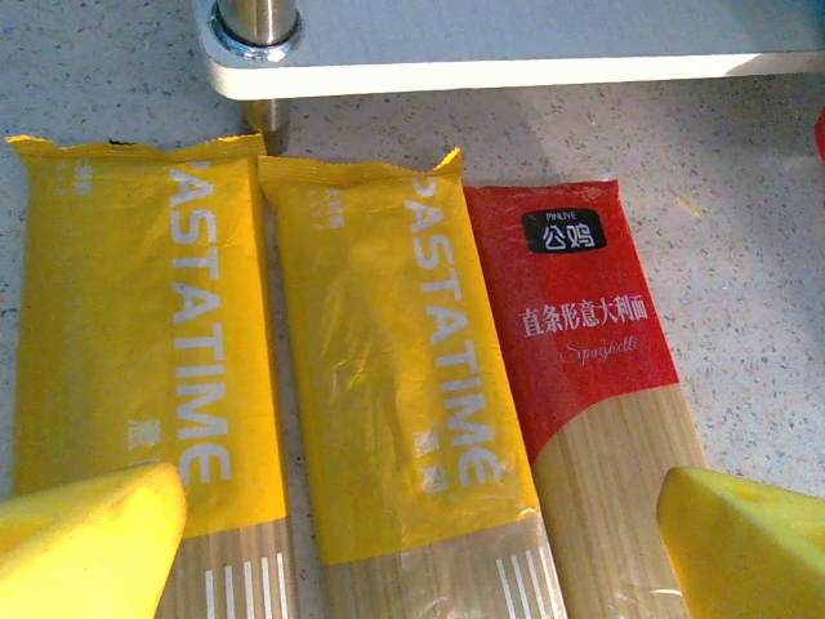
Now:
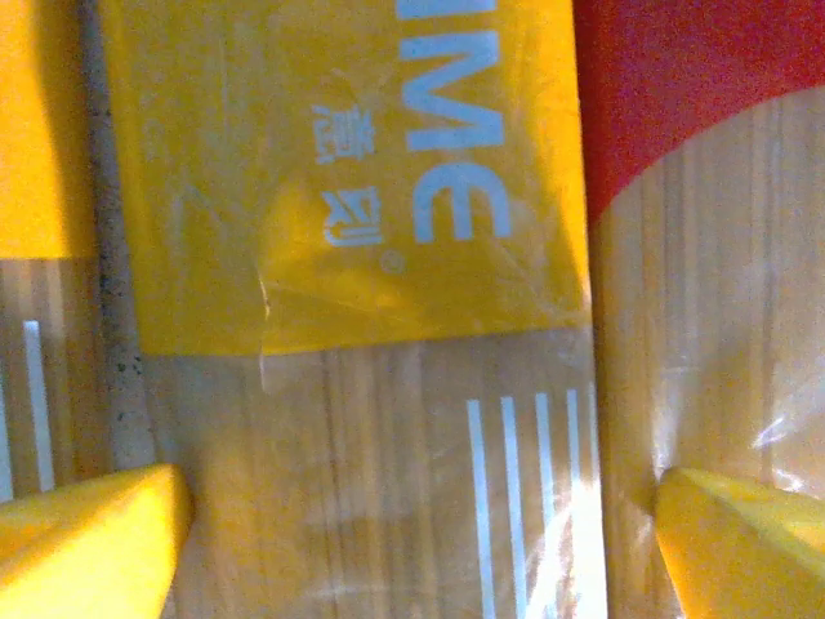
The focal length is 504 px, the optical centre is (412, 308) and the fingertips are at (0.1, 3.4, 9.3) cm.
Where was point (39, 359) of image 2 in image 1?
[282, 575]
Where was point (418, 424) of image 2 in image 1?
[476, 576]
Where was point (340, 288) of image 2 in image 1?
[433, 512]
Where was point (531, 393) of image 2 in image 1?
[523, 551]
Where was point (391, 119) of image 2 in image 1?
[444, 433]
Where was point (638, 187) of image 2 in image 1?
[548, 448]
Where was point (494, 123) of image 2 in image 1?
[487, 430]
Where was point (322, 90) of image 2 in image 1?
[415, 424]
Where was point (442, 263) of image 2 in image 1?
[474, 495]
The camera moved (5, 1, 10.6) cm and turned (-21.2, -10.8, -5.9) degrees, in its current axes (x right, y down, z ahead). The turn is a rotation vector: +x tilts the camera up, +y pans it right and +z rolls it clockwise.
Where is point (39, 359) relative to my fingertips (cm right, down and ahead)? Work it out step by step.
Match in image 1: (282, 575)
Lens distortion: small
Without the rotation = (282, 575) rotated by (21.2, 10.8, 5.9) degrees = (375, 355)
Parallax in x = 375 - 39 = 336 px
Pixels from centre = 375 - 412 = -37 px
Depth = (focal length × move right - pixels from centre × move ahead) / parallax = (504 × 5 - (-37) × 10.6) / 336 = (2520 - (-392.2)) / 336 = 2912.2 / 336 = 8.7 cm
Right of the camera = (x - centre x) × depth / focal length = (39 - 412) × 8.7 / 504 = -6.4 cm
Down from the camera = (y - centre y) × depth / focal length = (359 - 308) × 8.7 / 504 = 0.9 cm
From the fingertips = (right, down, depth) - fingertips = (-6.4, 0.9, 8.7) - (0.1, 3.4, 9.3) = (-6.5, -2.5, -0.6) cm
Between the fingers? no
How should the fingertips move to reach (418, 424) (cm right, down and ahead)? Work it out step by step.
Match in image 1: (476, 576)
Lens distortion: small
Without the rotation = (476, 576) rotated by (21.2, 10.8, 5.9) degrees = (546, 382)
Parallax in x = 546 - 418 = 128 px
Pixels from centre = 546 - 412 = 134 px
Depth = (focal length × move right - pixels from centre × move ahead) / parallax = (504 × 5 - 134 × 10.6) / 128 = (2520 - 1420.4) / 128 = 1099.6 / 128 = 8.6 cm
Right of the camera = (x - centre x) × depth / focal length = (418 - 412) × 8.6 / 504 = 0.1 cm
Down from the camera = (y - centre y) × depth / focal length = (424 - 308) × 8.6 / 504 = 2.0 cm
From the fingertips = (right, down, depth) - fingertips = (0.1, 2.0, 8.6) - (0.1, 3.4, 9.3) = (0.0, -1.4, -0.7) cm
Between the fingers? maybe
